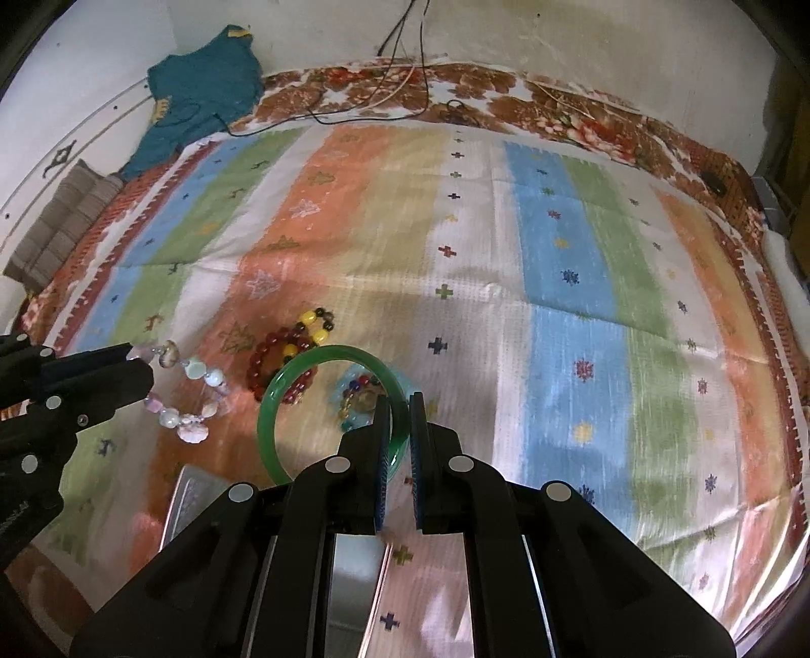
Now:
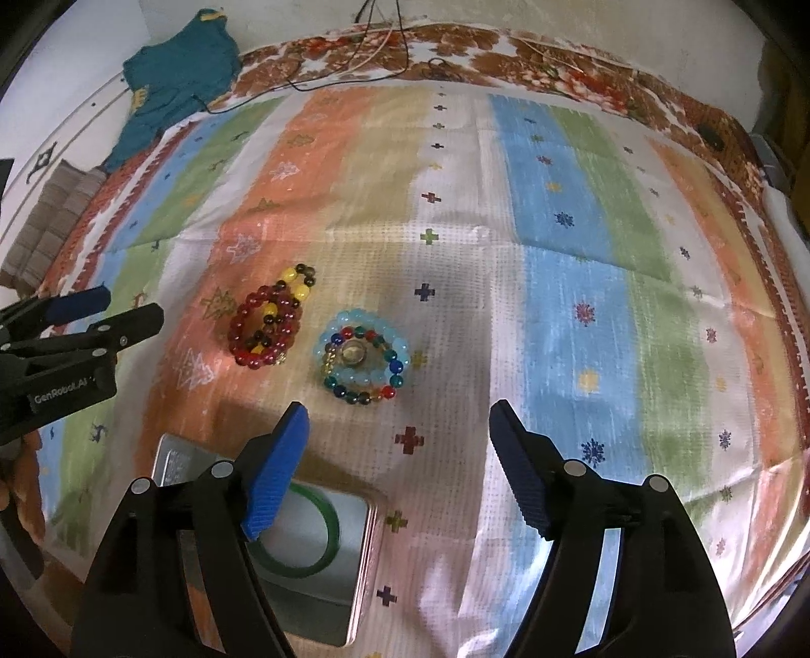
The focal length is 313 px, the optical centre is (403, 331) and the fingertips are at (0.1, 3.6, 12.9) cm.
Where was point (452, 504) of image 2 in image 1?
[455, 541]
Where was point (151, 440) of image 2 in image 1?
[164, 464]
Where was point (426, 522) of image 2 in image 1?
[430, 556]
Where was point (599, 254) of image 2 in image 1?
[601, 312]
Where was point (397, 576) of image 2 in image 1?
[401, 604]
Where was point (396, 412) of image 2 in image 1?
[406, 457]
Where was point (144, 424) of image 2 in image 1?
[157, 448]
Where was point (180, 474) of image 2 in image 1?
[197, 501]
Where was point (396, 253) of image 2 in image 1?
[412, 306]
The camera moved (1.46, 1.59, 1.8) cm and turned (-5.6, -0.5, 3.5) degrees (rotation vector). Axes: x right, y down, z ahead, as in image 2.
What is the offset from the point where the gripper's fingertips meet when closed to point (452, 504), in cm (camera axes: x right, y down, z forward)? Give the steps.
Match in image 1: (455, 541)
Lens distortion: too large to triangulate
Depth by eye ≈ 17.8 cm
Right of the camera ≈ 3.2 cm
Down from the camera ≈ 11.2 cm
Offset = (right, down, depth) - fingertips = (3.2, 11.2, 17.8) - (0.1, 3.6, 12.9) = (3.1, 7.6, 4.9) cm
Would closing now pinch that exact spot? no
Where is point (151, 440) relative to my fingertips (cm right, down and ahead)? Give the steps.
Match in image 1: (164, 464)
Lens distortion: too large to triangulate
Depth by eye ≈ 19.1 cm
Right of the camera ≈ -21.8 cm
Down from the camera ≈ 9.4 cm
Offset = (right, down, depth) - fingertips = (-21.8, 9.4, 19.1) - (0.1, 3.6, 12.9) = (-21.9, 5.8, 6.2) cm
Would closing now pinch that exact spot? no
